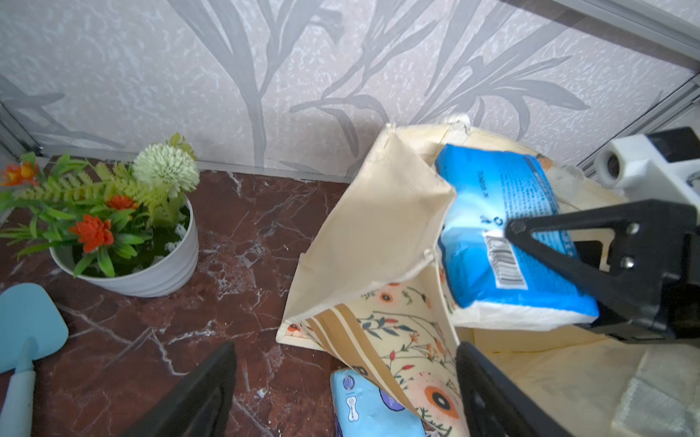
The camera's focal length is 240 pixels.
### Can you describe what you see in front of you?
I see a dark reddish-brown marbled surface with a white pot of orange and white flowers, a light blue tool with a flat blade, and an open floral bag with a blue-and-white pack near a black gripper and another light blue pack lying below.

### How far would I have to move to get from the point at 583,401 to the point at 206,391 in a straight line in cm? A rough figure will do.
26 cm

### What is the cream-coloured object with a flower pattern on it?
It is an open bag with a floral print.

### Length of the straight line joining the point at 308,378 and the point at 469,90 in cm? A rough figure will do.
53 cm

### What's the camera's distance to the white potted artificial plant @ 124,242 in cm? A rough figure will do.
24 cm

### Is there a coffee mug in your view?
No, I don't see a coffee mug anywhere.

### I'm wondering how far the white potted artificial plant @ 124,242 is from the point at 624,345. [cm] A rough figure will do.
46 cm

